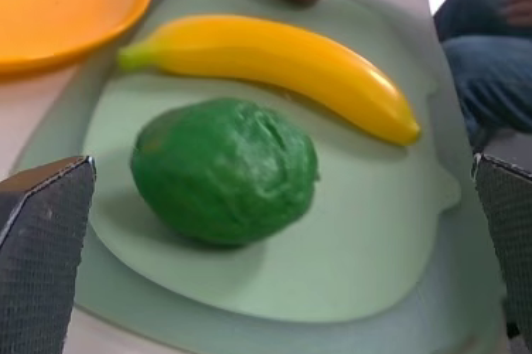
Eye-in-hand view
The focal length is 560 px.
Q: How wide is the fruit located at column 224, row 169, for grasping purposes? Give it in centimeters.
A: roughly 6.5 centimeters
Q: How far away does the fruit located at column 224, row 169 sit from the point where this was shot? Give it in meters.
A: Around 0.185 meters.
